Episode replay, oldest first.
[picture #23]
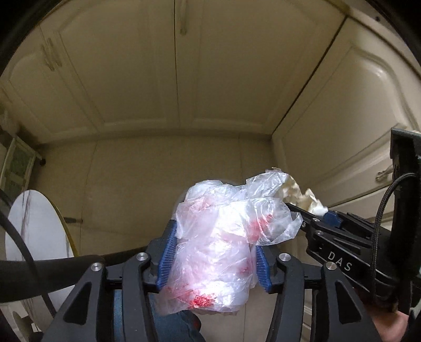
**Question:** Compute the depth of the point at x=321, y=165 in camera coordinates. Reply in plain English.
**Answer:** That's 56.9 cm.

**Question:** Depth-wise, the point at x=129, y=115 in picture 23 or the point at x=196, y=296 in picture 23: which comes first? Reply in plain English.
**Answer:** Looks like the point at x=196, y=296 in picture 23.

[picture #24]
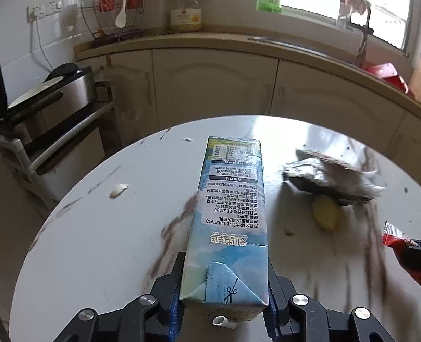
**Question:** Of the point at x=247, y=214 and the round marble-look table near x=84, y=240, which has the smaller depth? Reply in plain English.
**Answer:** The point at x=247, y=214, I think.

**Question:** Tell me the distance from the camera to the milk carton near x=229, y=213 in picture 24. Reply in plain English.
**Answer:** It's roughly 10.2 cm from the lens.

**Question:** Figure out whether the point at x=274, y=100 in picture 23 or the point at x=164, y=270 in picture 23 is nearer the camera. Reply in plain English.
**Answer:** That would be the point at x=164, y=270 in picture 23.

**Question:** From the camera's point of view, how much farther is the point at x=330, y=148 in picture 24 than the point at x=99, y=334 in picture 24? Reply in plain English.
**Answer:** Estimated 24.9 cm.

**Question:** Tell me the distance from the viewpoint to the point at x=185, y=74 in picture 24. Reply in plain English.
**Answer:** Estimated at 71.7 cm.

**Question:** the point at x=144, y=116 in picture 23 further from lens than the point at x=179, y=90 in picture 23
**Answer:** Yes

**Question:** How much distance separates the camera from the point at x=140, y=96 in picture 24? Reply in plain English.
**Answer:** Close to 83.7 cm.

